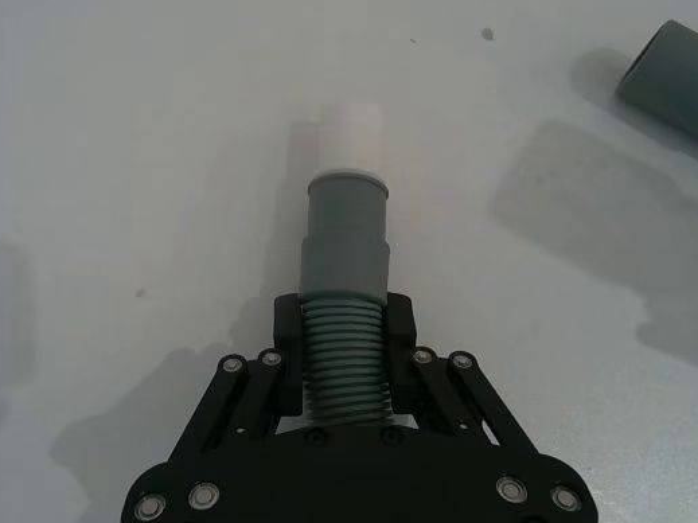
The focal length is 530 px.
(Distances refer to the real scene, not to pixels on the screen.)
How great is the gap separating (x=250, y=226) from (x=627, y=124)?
0.574ft

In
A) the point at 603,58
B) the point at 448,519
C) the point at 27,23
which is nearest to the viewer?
the point at 448,519

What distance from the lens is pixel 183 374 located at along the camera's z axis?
0.177m

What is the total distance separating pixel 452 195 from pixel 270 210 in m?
0.074

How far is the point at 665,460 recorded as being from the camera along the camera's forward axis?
193 mm

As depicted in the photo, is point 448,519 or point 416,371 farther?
point 416,371

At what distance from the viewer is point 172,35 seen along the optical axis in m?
0.212

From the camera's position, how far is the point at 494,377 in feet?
0.643

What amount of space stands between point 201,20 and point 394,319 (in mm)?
151

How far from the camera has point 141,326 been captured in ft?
0.586

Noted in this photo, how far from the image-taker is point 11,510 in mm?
155

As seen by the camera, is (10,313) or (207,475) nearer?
(207,475)

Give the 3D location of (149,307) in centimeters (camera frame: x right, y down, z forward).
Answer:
(-6.9, 1.6, 18.1)

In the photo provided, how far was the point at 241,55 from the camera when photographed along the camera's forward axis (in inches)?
8.53

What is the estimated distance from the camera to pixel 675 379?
0.670 ft

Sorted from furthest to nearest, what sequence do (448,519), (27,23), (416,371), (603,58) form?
(603,58)
(27,23)
(416,371)
(448,519)

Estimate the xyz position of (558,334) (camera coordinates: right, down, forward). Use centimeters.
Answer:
(8.0, 2.8, 20.5)

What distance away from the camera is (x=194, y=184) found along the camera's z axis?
19.7 centimetres

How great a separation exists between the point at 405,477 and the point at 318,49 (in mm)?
181

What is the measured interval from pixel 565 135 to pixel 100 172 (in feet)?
0.635

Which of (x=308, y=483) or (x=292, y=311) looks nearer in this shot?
(x=308, y=483)

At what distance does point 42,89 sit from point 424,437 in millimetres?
186

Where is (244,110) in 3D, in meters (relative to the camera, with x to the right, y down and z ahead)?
(-0.042, -0.060, 0.210)
